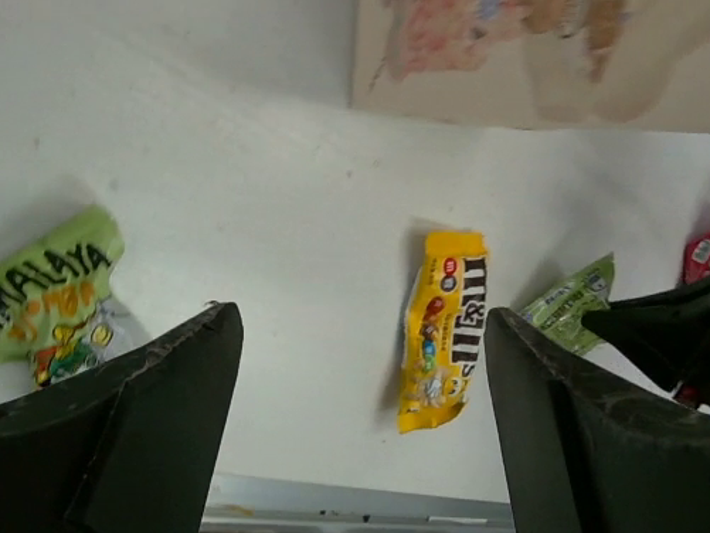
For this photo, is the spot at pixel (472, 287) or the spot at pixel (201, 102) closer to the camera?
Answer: The spot at pixel (201, 102)
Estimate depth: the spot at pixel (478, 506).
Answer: 46.4cm
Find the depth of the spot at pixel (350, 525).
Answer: 39.7cm
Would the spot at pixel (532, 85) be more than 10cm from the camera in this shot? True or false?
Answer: True
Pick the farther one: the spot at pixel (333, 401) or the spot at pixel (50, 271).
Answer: The spot at pixel (333, 401)
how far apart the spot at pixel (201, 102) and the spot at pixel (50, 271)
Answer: 10.2cm
